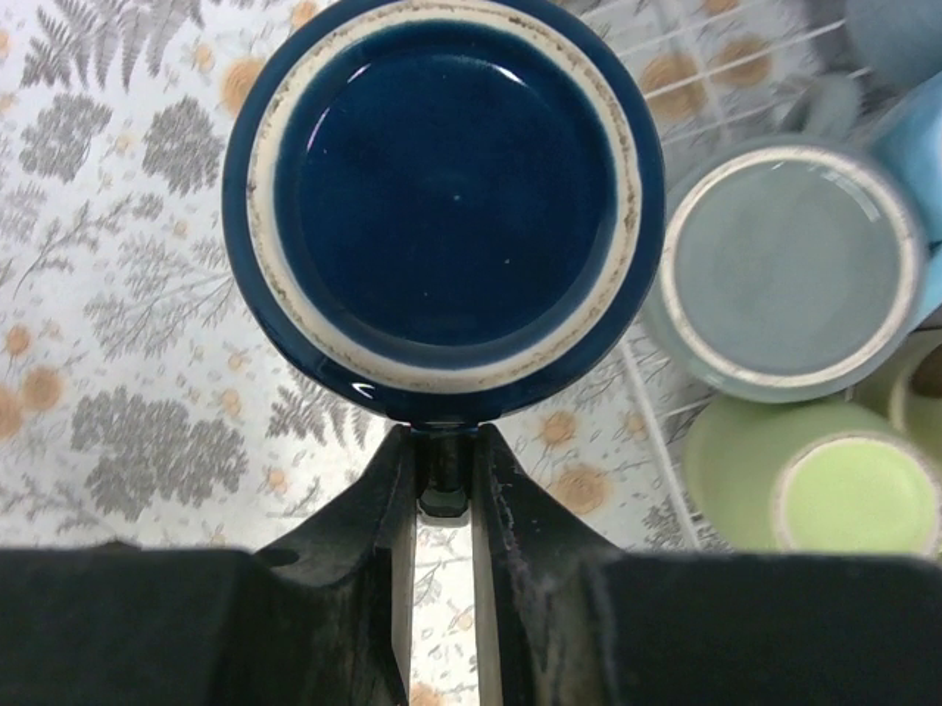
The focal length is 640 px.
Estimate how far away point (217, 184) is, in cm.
41.4
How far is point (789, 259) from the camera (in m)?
0.239
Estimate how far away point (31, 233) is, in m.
0.438
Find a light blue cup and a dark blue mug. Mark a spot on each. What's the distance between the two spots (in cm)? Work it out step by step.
Light blue cup: at (913, 36), depth ≈ 25.1 cm
Dark blue mug: at (445, 172), depth ≈ 11.6 cm
Gap in the image plane ≈ 20.9 cm
Depth gap = 25.1 − 11.6 = 13.5 cm
Distance = √(gap in the image plane² + depth gap²) = √(20.9² + 13.5²) = 24.9 cm
